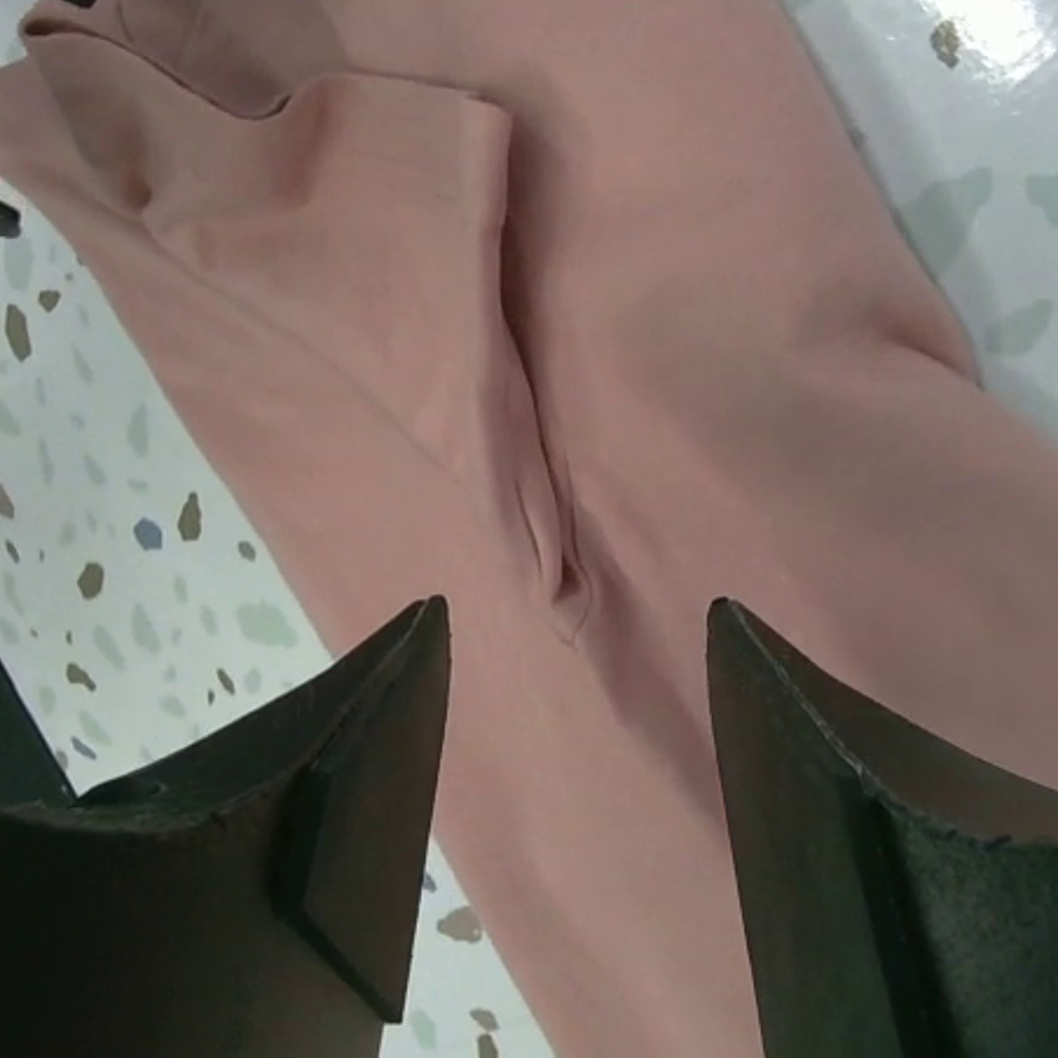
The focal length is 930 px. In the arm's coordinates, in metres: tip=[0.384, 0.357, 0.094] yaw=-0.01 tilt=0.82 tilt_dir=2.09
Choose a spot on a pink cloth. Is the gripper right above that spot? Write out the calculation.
Pink cloth: at (490, 239)
Going straight down, the gripper lands at: (730, 535)
Offset right in the image ~ -0.044 m
Offset up in the image ~ 0.066 m
Image right, in the arm's axes = (cos(yaw), sin(yaw)) = (cos(-0.01), sin(-0.01)) = (1.000, -0.010)
Image up, in the arm's axes = (-sin(yaw), cos(yaw)) = (0.010, 1.000)
Move = offset right * image right + offset up * image up = -0.044 * (1.000, -0.010) + 0.066 * (0.010, 1.000) = (-0.043, 0.066) m
Target = tip + move = (0.384, 0.357) + (-0.043, 0.066) = (0.341, 0.423) m
Length of the move = sqrt((-0.043)**2 + 0.066**2) = 0.079 m
Lined up (within 0.02 m)? 0.079 >= 0.02, so no
